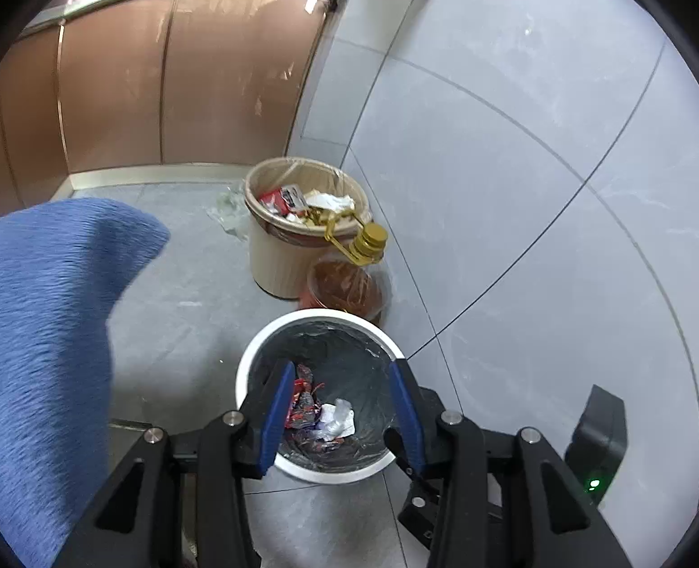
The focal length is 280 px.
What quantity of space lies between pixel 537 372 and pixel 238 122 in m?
0.968

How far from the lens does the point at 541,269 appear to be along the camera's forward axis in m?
0.239

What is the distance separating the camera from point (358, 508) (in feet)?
1.448

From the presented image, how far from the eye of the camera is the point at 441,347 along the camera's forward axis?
38.9 cm

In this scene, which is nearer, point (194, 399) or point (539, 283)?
point (539, 283)

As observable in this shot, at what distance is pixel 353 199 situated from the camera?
24.31 inches

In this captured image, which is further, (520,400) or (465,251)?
(465,251)

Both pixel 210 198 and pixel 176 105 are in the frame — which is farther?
pixel 210 198

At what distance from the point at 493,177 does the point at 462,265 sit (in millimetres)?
126

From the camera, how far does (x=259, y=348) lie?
1.107 feet

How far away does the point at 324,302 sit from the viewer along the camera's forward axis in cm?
47.6

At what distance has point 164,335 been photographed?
1.738ft

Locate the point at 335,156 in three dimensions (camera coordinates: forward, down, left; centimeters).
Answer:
(75.7, -37.9, 3.9)

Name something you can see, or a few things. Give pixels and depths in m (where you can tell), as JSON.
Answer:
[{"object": "trash", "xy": [315, 408], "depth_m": 0.462}, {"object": "oil bottle", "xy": [351, 287], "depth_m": 0.509}, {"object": "white bin", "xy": [245, 373], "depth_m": 0.309}, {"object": "beige bin", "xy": [274, 265], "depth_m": 0.589}, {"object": "blue sleeve", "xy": [54, 332]}]

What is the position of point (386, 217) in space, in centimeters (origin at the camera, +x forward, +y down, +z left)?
(55.1, -13.5, -7.5)

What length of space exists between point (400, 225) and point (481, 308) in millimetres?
239

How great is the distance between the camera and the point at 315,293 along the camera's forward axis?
0.474m

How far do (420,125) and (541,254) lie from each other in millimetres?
324
